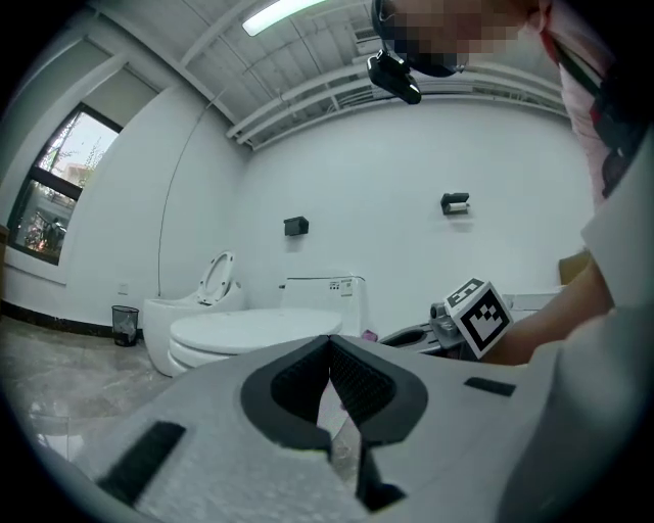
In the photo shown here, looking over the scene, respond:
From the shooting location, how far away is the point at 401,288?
33.44 inches

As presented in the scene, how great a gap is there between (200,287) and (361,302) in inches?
45.61

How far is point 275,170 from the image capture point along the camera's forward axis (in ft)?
5.268

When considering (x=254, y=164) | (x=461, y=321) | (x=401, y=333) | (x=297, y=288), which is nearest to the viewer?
(x=461, y=321)

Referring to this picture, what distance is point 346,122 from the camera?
138.9cm

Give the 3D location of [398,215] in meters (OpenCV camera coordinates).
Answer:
(0.477, -0.308, 0.956)

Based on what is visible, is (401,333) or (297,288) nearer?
(401,333)

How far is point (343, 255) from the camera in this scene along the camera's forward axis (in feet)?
3.399

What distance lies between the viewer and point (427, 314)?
29.76 inches

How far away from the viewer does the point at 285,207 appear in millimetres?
1364

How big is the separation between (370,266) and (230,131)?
8.041 ft

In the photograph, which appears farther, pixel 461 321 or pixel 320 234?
pixel 320 234

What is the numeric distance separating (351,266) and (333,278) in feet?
1.121

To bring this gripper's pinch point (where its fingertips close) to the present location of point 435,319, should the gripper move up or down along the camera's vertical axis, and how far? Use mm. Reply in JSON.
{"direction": "down", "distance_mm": 33}

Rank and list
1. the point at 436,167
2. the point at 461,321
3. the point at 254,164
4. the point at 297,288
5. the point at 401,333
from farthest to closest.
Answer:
the point at 254,164, the point at 436,167, the point at 297,288, the point at 401,333, the point at 461,321

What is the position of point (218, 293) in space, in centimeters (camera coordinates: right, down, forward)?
(-69.4, 21.0, 85.6)

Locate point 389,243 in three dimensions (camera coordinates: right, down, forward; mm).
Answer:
(402, -110, 937)

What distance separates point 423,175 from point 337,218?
2.393 ft

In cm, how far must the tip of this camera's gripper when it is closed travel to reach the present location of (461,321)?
14.1

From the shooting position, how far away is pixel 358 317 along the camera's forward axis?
1.839 feet

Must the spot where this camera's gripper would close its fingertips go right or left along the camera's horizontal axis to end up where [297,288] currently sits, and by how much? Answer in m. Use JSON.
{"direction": "left", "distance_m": 0.147}

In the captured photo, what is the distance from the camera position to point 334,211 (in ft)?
3.764

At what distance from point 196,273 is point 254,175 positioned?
4.564 feet

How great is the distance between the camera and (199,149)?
1.264 m

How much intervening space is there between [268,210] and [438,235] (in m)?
1.466

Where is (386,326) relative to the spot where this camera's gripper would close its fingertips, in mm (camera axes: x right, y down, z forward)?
(343, 331, 718)

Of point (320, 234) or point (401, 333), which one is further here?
point (320, 234)
